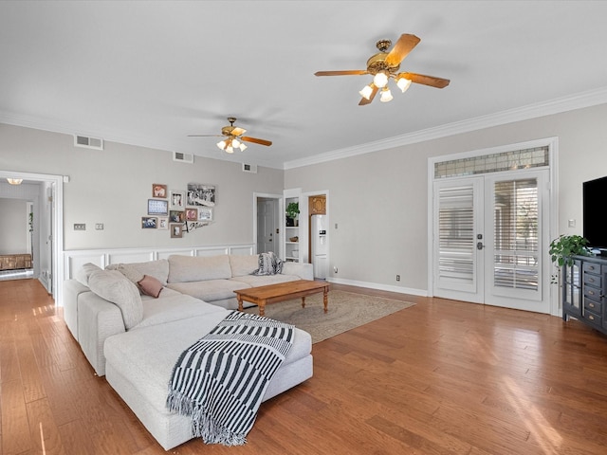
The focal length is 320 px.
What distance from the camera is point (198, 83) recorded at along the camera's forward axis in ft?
12.4

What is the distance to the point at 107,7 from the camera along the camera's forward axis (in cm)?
245

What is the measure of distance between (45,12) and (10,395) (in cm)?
289

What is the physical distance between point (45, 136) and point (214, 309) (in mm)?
4255

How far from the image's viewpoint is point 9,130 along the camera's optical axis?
15.5ft

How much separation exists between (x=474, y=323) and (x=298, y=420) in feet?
9.88

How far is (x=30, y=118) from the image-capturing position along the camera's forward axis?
189 inches

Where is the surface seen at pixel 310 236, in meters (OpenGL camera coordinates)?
(0.17, -0.22, -7.90)

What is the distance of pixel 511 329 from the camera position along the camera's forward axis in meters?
3.84

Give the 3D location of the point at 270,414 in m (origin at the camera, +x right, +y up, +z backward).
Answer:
(-0.21, -1.23, -2.10)

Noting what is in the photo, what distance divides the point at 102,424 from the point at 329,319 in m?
2.75

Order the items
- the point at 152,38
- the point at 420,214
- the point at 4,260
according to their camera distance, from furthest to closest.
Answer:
the point at 4,260 > the point at 420,214 > the point at 152,38

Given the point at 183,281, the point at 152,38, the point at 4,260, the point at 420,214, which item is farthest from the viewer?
the point at 4,260

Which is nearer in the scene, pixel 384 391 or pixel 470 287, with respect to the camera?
pixel 384 391

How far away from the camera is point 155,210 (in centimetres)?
615

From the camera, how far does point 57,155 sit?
16.8ft

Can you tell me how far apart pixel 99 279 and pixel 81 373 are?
2.61 feet

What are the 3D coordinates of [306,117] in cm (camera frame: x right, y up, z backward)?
(5, 169, -492)

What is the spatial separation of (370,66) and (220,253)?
516 centimetres

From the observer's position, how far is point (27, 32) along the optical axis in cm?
274

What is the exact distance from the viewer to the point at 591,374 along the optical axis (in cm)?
265

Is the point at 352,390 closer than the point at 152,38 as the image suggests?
Yes
